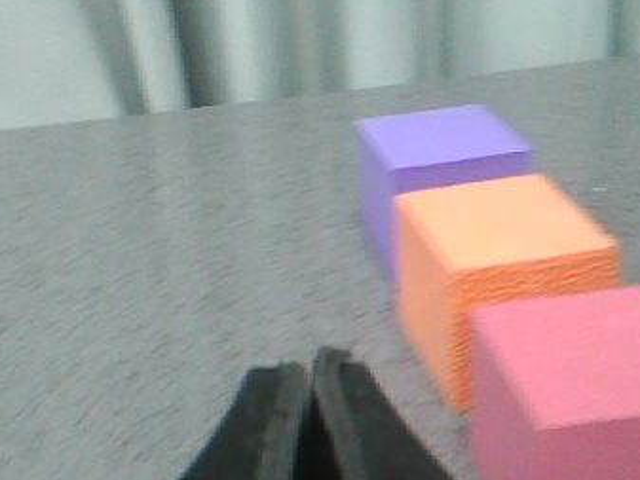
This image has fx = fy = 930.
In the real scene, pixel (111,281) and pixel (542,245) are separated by 20.7 centimetres, point to point.
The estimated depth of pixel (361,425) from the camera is 10.0 centimetres.
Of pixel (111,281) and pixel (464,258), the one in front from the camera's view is pixel (464,258).
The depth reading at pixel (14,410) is 35.1 centimetres.
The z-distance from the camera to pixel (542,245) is 31.9 centimetres.
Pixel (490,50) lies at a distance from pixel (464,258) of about 39.1 centimetres.
